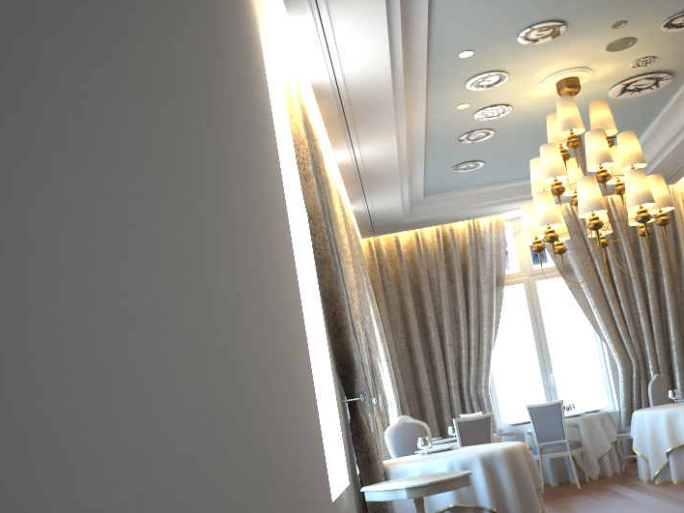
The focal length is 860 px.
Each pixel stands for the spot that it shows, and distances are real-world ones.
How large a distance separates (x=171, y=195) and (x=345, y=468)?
4.58m

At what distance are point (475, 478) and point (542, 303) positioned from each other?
1350cm

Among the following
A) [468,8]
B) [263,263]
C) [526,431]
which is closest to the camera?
[263,263]

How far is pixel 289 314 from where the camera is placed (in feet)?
16.3

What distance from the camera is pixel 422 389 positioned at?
13.0m

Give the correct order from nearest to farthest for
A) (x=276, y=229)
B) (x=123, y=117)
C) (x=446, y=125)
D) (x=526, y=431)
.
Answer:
(x=123, y=117), (x=276, y=229), (x=446, y=125), (x=526, y=431)

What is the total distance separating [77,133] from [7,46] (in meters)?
0.32

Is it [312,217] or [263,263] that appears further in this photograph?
[312,217]

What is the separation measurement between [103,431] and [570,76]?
25.4 ft

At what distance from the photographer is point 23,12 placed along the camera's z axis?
5.71ft

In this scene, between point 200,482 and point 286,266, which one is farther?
point 286,266

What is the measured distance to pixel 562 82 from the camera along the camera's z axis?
342 inches

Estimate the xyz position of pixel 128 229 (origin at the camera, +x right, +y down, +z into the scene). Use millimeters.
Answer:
(-538, -67, 2163)

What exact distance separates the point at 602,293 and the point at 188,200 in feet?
36.6

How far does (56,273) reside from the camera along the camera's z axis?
165cm

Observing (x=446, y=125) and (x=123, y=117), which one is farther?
(x=446, y=125)

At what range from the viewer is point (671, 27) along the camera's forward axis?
791 centimetres

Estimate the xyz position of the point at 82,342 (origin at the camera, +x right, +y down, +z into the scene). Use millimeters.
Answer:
(-522, 174, 1721)

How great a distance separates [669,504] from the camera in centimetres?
804

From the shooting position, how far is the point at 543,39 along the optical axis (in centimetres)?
770

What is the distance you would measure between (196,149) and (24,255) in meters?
1.70

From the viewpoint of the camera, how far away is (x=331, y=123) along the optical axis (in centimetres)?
822

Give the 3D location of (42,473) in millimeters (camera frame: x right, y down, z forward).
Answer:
(-505, 367, 1433)
